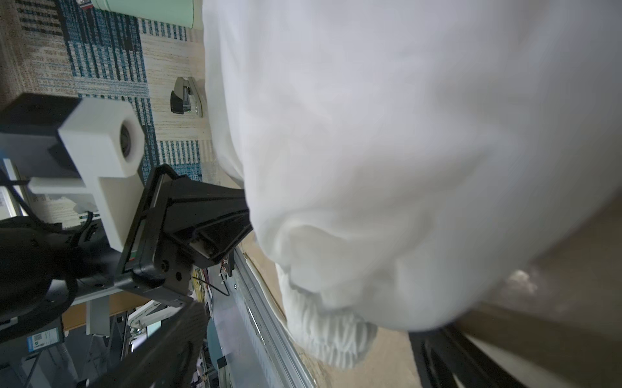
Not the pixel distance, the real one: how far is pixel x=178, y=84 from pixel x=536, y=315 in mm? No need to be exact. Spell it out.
six hundred eighty-four millimetres
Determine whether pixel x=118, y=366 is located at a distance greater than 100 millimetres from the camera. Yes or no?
no
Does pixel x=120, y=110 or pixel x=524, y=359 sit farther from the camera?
pixel x=120, y=110
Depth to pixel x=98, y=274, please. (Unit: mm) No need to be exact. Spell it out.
one hundred fifty-five millimetres
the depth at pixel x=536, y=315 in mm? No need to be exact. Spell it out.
sixty-four millimetres
